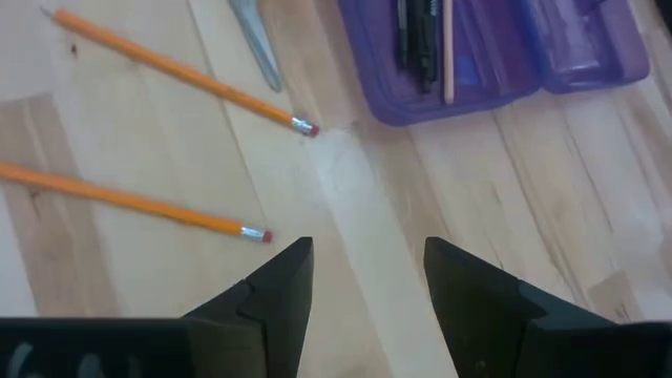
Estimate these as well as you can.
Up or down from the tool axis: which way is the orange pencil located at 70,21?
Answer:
up
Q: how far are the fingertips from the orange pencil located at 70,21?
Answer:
0.243 meters
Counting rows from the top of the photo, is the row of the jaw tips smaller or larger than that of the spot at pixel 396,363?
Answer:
smaller
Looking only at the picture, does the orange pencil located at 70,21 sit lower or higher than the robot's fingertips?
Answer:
higher
